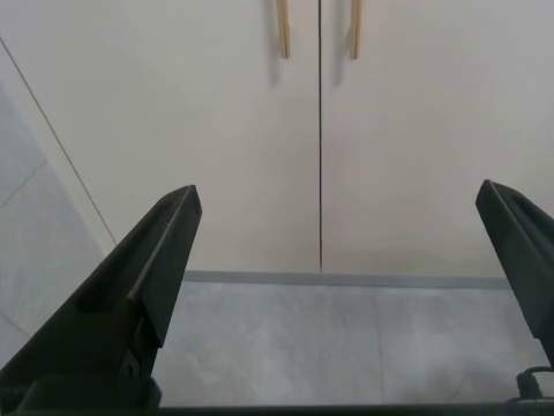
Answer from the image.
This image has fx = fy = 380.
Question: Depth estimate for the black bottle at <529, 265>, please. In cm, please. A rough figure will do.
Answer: Not in view

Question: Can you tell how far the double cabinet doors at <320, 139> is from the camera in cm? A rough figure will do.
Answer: 54 centimeters

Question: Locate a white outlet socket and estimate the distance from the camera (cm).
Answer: Not visible

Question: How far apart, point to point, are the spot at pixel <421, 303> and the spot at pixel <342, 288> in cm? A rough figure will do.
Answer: 18 centimeters

